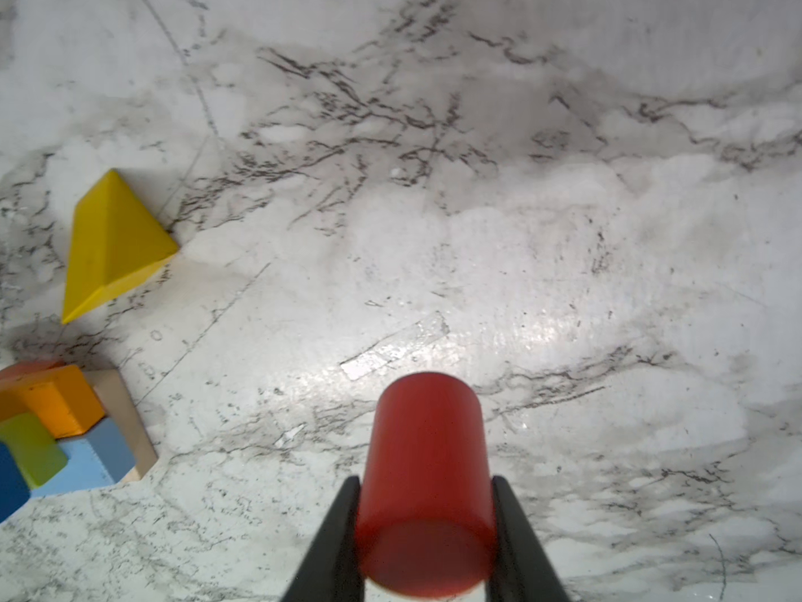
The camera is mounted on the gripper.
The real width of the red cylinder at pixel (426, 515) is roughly 2.7 cm.
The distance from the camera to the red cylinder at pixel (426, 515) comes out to 7.0 cm.
